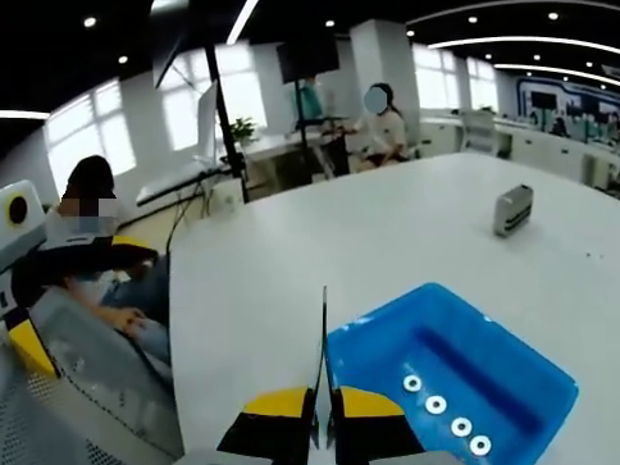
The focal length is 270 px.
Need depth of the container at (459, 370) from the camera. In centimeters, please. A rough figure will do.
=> Looks like 18 centimeters.
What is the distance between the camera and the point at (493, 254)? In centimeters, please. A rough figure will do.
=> I'd say 33 centimeters.
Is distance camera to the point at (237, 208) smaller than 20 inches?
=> no
